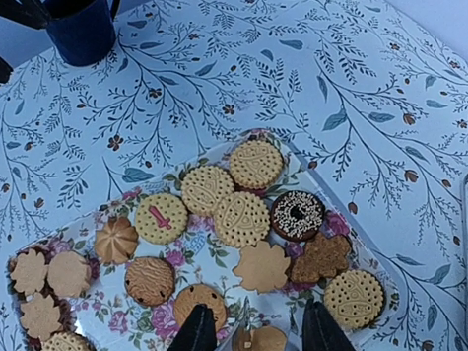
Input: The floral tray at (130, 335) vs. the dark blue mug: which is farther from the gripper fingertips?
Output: the dark blue mug
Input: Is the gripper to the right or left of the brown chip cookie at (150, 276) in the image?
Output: right
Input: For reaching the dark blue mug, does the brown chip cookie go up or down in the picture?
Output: up
